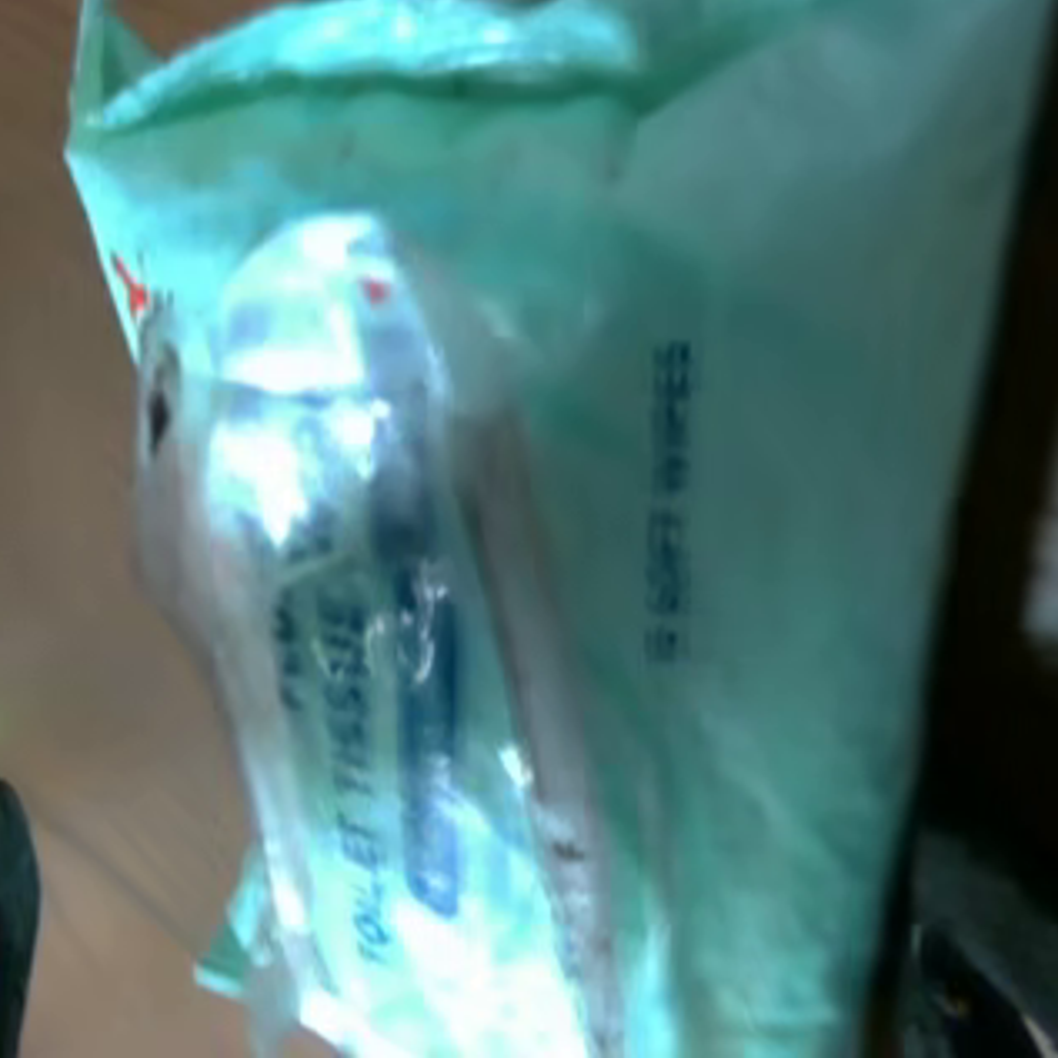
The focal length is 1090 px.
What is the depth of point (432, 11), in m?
0.073
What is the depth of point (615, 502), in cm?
6.9
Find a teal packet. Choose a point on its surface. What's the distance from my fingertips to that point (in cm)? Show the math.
Where the fingertips would meet: at (411, 850), depth ≈ 9.5 cm
Teal packet: at (552, 251), depth ≈ 6.6 cm
Ahead = object depth − fingertip depth = 6.6 − 9.5 = -2.9 cm
Right of the fingertips ≈ 0.9 cm
Down from the fingertips ≈ -4.7 cm
Straight-line distance = √(ahead² + right² + down²) = √((-2.9)² + 0.9² + (-4.7)²) = 5.6 cm
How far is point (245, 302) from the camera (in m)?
0.072
